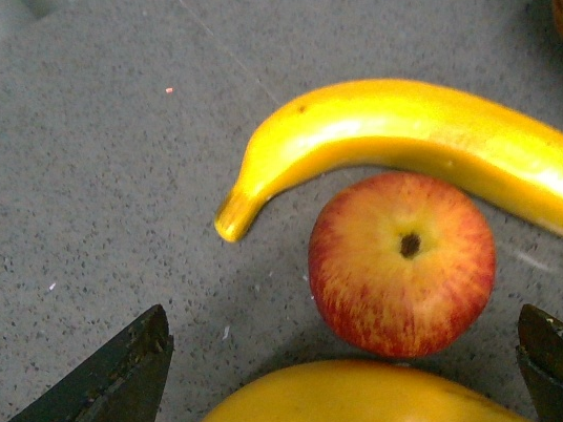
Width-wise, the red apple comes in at 61 millimeters.
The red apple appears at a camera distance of 137 millimeters.
